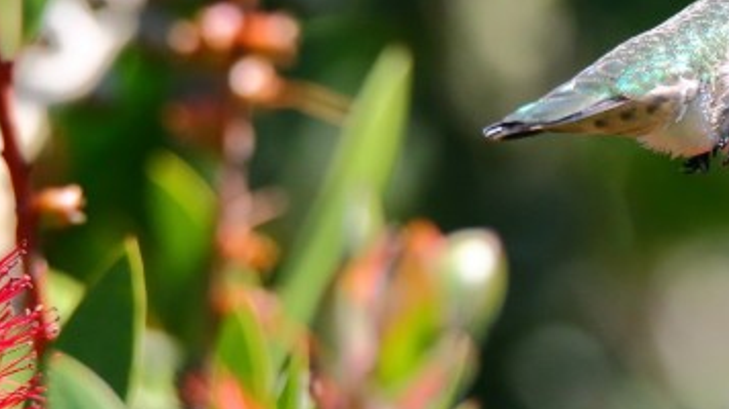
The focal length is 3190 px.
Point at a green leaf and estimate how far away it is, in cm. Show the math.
Position in the image: (349, 185)
Edges: (291, 317), (404, 52)
Apparent size = √((404 − 291)² + (317 − 52)²) = 288 px
Real size ≈ 4.9 cm
Distance from the camera = focal length × real size / apparent size = 3190 × 4.9 / 288 = 54.3 cm
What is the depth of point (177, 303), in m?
0.582
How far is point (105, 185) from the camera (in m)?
0.634
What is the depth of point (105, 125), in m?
0.629
